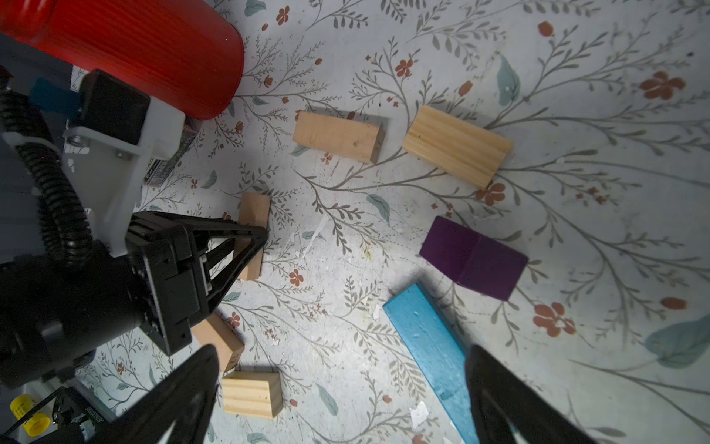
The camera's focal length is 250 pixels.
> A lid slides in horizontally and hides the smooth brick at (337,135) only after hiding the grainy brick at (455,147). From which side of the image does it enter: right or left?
Right
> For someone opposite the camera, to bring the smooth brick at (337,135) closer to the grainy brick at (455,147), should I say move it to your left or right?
Left
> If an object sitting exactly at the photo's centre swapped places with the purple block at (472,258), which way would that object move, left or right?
Right
